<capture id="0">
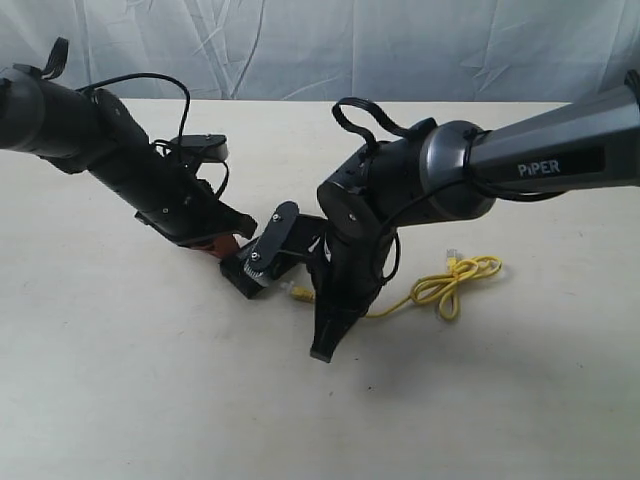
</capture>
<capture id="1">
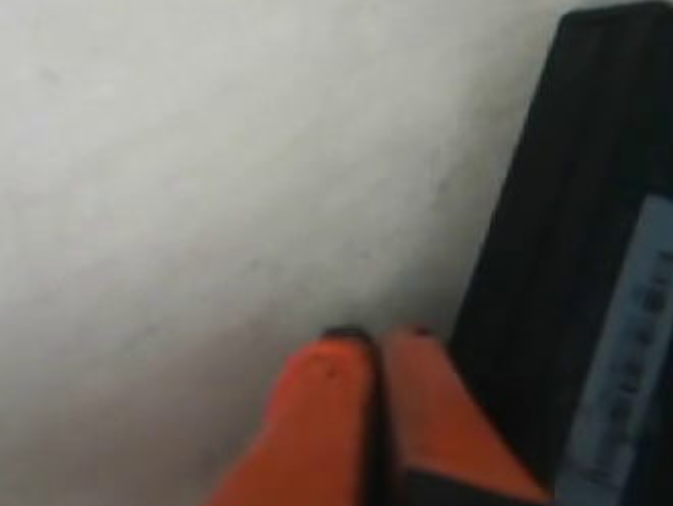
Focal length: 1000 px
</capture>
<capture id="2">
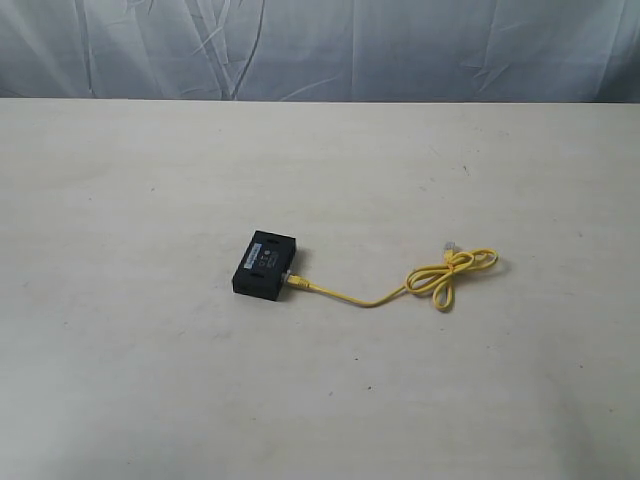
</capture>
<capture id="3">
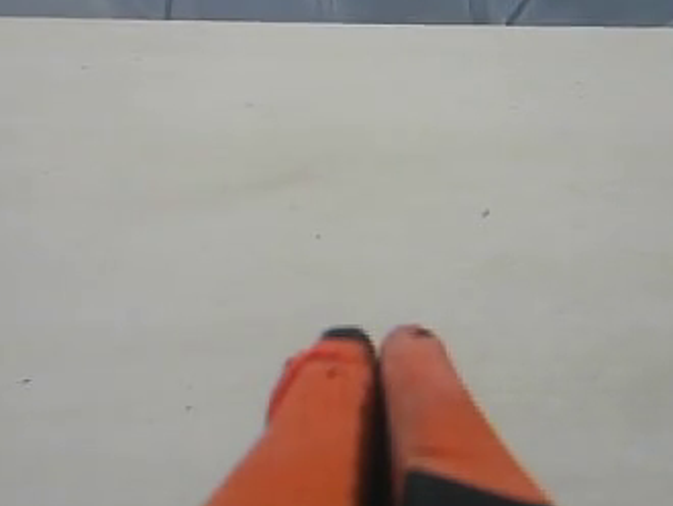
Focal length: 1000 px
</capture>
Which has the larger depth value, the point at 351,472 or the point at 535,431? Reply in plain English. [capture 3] The point at 535,431 is farther.
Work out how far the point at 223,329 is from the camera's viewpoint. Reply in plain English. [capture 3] Its depth is about 43 cm.
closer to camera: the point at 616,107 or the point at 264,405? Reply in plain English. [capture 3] The nearer one is the point at 264,405.
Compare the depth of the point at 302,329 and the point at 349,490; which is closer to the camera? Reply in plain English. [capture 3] Going with the point at 349,490.
